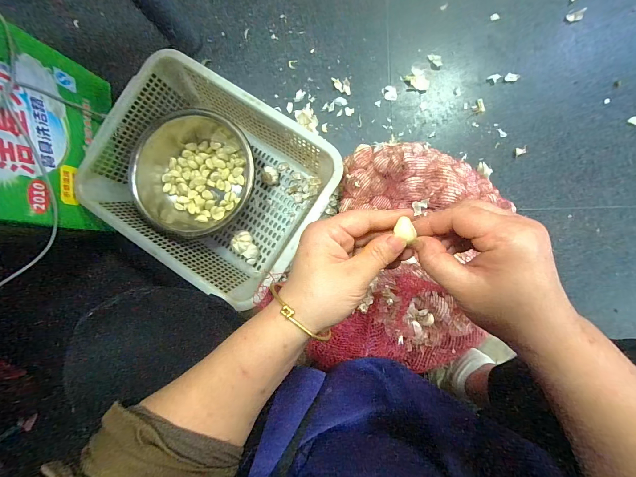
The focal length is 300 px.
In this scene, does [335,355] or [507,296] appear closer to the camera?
[507,296]

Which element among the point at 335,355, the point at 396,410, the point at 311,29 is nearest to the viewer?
the point at 396,410

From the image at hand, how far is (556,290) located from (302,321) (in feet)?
0.58

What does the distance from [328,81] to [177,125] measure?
0.36 metres

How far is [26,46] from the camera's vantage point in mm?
569

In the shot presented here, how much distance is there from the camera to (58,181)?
1.966 ft

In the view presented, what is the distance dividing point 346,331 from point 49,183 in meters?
0.65

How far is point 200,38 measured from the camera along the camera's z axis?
29.15 inches

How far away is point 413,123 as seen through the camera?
0.69 meters

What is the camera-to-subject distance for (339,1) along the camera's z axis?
712 mm

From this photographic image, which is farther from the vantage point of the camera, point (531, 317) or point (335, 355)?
point (335, 355)

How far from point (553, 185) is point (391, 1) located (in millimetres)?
564

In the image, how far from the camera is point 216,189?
2.377 feet

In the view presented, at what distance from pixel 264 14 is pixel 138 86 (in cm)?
35.6

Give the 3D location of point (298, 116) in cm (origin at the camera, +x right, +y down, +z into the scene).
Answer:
(-4.6, -28.6, 70.2)

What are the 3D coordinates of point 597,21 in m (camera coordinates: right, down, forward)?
(0.613, -0.476, 0.655)

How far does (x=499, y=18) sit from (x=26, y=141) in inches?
39.67

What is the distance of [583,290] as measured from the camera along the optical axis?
0.64m

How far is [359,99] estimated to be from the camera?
703mm

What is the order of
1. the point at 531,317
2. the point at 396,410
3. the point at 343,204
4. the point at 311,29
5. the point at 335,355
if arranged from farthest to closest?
the point at 311,29
the point at 343,204
the point at 335,355
the point at 396,410
the point at 531,317

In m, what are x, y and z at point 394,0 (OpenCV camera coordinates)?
(0.180, -0.558, 0.700)

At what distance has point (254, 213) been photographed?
0.72 metres

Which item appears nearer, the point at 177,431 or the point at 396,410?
the point at 177,431
